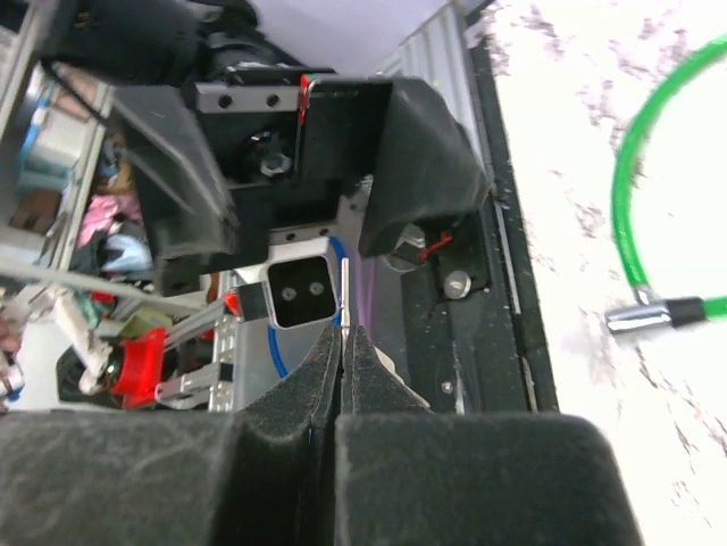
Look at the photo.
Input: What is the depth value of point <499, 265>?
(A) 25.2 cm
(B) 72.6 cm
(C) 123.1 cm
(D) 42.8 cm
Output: (D)
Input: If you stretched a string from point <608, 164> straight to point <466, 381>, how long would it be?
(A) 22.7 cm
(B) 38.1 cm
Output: (A)
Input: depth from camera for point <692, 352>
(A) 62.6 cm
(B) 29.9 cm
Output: (B)
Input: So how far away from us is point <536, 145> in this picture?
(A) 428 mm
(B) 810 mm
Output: (A)
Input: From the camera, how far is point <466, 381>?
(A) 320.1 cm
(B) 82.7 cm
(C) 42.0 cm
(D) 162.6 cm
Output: (C)
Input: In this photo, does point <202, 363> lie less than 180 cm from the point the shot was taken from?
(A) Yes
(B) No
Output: (A)
